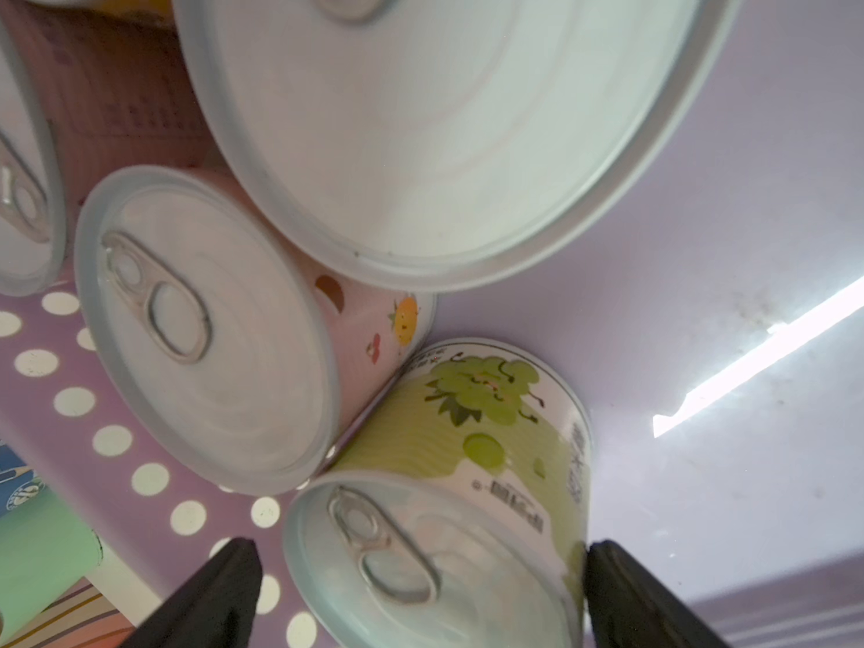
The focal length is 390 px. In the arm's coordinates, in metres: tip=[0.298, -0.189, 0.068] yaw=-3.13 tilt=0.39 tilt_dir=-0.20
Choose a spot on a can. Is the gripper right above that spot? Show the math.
Can: at (435, 535)
Going straight down, the gripper lands at: (419, 561)
Offset right in the picture ≈ 0.006 m
Offset up in the picture ≈ 0.017 m
Picture right, in the arm's axes = (cos(yaw), sin(yaw)) = (cos(-3.13), sin(-3.13)) = (-1.000, -0.012)
Picture up, in the arm's axes = (-sin(yaw), cos(yaw)) = (0.012, -1.000)
Move = offset right × picture right + offset up × picture up = 0.006 × (-1.000, -0.012) + 0.017 × (0.012, -1.000) = (-0.006, -0.017) m
Goal = tip + move = (0.298, -0.189) + (-0.006, -0.017) = (0.292, -0.206) m
Distance to move = √((-0.006)² + (-0.017)²) = 0.018 m
Lined up (within 0.02 m)? 0.018 < 0.02, so yes
